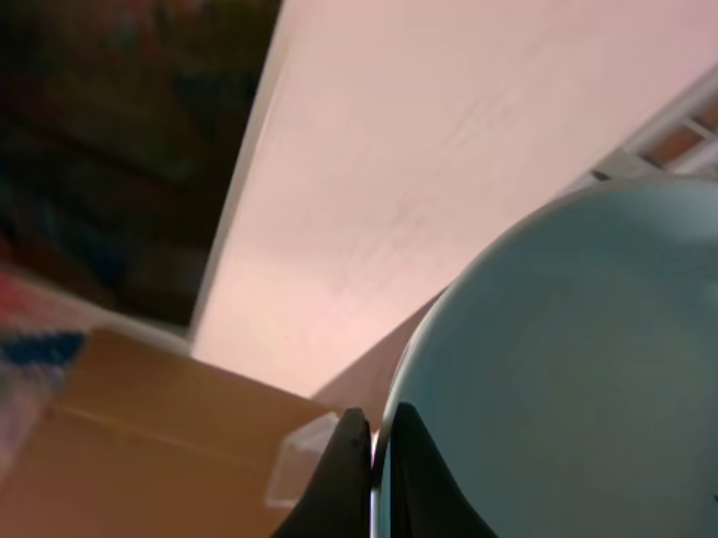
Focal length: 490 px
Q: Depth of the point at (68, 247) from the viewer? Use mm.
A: 1251 mm
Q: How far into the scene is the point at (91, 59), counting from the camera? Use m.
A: 1.344 m
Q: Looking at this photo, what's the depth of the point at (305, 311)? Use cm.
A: 97.9 cm
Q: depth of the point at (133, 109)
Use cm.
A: 134.8 cm
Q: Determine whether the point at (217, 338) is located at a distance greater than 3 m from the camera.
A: No
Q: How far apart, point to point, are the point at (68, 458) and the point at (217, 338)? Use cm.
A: 42.6 cm
